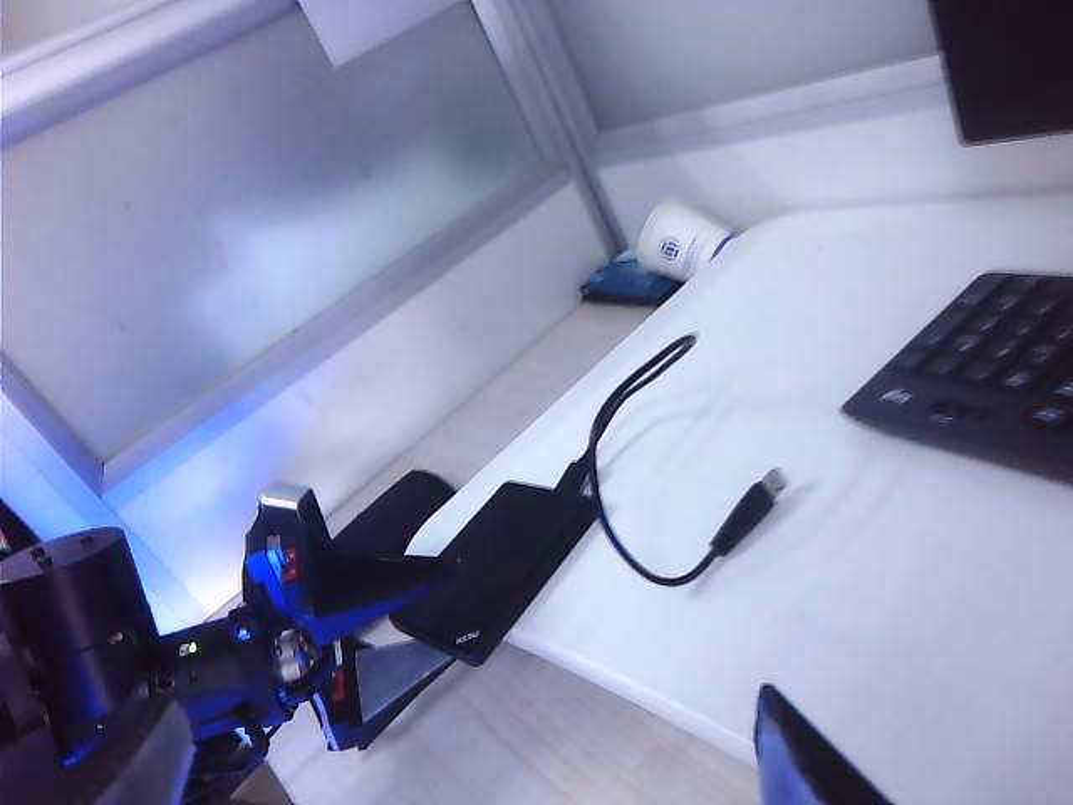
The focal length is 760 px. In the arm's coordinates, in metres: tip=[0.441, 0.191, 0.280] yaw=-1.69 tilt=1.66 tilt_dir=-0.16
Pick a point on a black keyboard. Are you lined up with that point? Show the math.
Black keyboard: at (981, 384)
Going straight down, the gripper lands: below the image
Gap right in the image ≈ 0.164 m
Gap up in the image ≈ 0.277 m
Image right, in the arm's axes = (cos(yaw), sin(yaw)) = (cos(-1.69), sin(-1.69)) = (-0.119, -0.993)
Image up, in the arm's axes = (-sin(yaw), cos(yaw)) = (0.993, -0.119)
Move = gap right × image right + gap up × image up = 0.164 × (-0.119, -0.993) + 0.277 × (0.993, -0.119) = (0.256, -0.196) m
New position = tip + move = (0.441, 0.191) + (0.256, -0.196) = (0.697, -0.005) m
Length of the move = √(0.256² + (-0.196)²) = 0.322 m
Lined up (within 0.02 m)? 0.322 ≥ 0.02, so no
